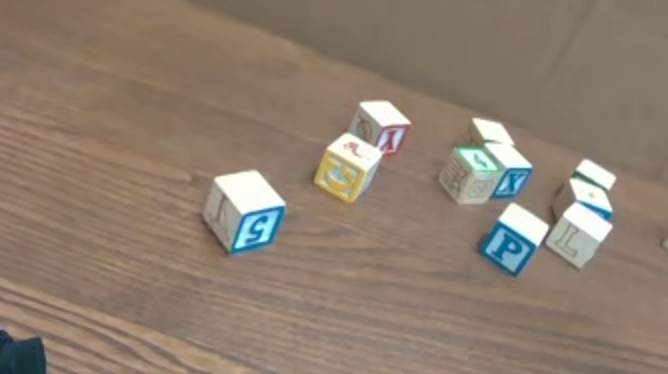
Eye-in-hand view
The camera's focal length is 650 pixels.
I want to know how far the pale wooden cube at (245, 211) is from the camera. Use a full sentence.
The scene depth at the pale wooden cube at (245, 211) is 0.340 m.
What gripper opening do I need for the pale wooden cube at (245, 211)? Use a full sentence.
The pale wooden cube at (245, 211) measures 0.038 m across.
